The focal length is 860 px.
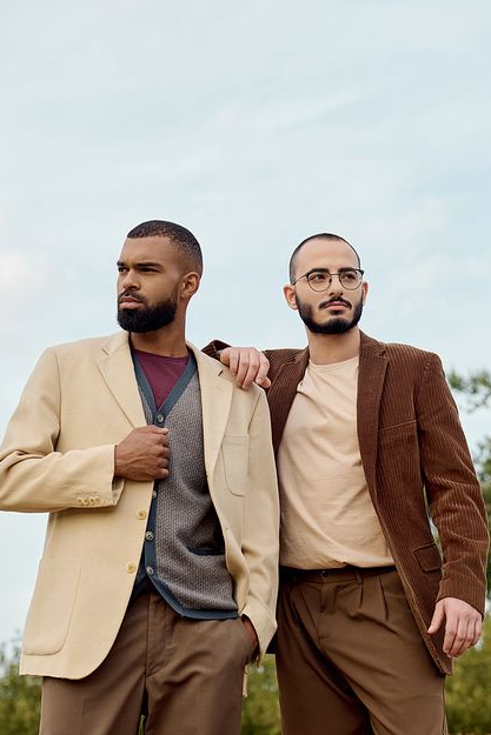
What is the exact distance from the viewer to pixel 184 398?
3.40 metres

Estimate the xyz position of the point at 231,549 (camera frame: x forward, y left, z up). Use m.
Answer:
(3.15, 0.05, -0.67)

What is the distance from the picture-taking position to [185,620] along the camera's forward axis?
3.02m

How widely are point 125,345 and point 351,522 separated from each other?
1212 mm

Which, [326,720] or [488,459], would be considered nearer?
[326,720]

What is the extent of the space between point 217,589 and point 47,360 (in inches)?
42.6

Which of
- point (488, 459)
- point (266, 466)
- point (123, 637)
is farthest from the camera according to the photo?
point (488, 459)

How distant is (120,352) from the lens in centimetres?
339

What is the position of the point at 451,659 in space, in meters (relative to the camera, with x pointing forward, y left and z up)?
(3.57, -0.87, -1.23)

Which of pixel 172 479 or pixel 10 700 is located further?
pixel 10 700

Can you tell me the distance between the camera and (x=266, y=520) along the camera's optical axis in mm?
3424

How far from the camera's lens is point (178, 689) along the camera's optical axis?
2.99 meters

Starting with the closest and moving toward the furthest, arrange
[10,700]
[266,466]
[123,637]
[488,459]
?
1. [123,637]
2. [266,466]
3. [10,700]
4. [488,459]

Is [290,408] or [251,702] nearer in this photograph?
[290,408]

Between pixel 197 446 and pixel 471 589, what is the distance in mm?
1245

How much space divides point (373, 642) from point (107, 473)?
1.37 metres

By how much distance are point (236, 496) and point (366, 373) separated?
927 millimetres

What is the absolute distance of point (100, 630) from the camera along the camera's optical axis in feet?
9.47

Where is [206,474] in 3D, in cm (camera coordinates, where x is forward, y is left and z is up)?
(328, 15, -41)

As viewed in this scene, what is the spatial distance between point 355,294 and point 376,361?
326mm

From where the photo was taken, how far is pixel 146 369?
345cm

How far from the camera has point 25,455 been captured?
9.94 feet

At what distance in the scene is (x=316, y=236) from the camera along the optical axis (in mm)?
4112
